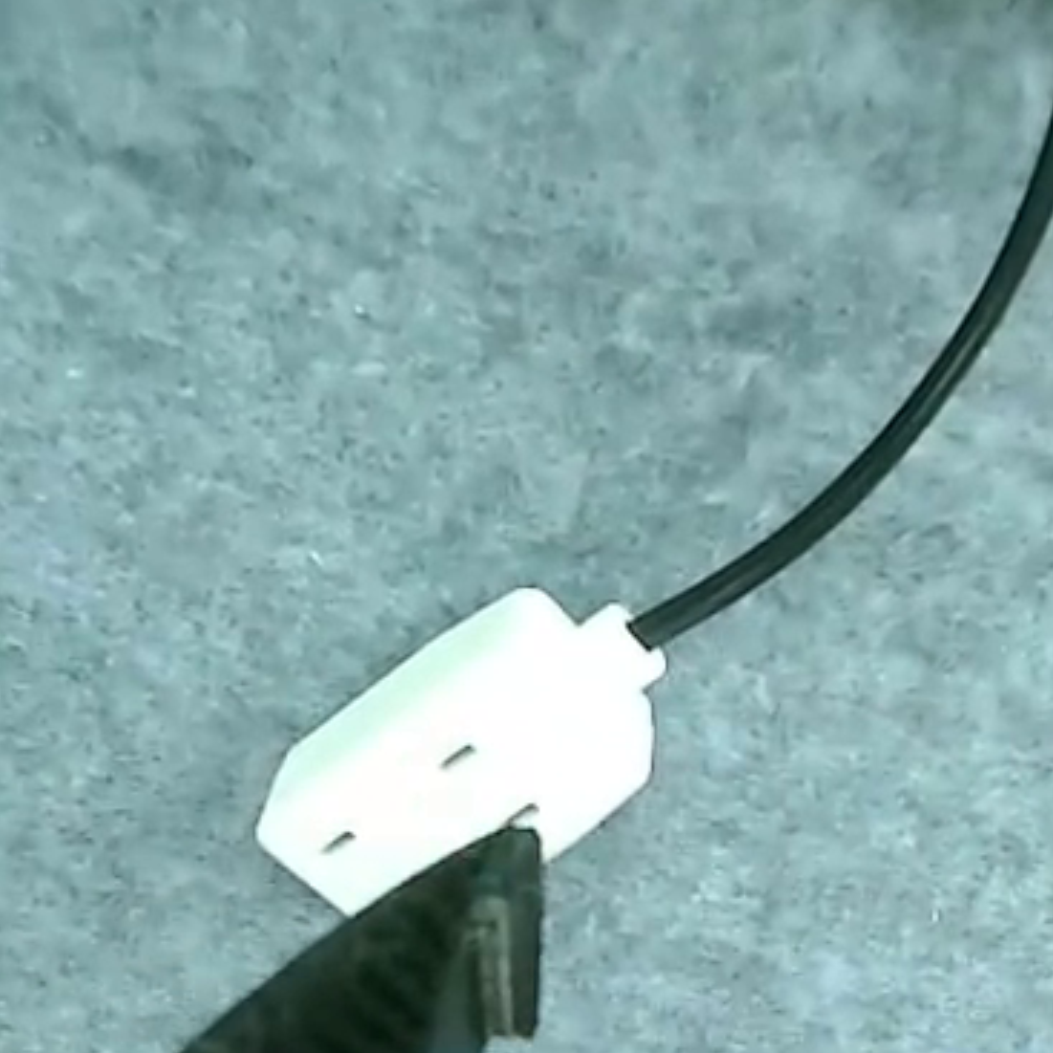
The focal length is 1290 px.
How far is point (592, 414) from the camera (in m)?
0.168
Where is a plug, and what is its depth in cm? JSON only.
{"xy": [515, 721], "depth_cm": 16.4}
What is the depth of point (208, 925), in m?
0.201
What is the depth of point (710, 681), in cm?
18.3
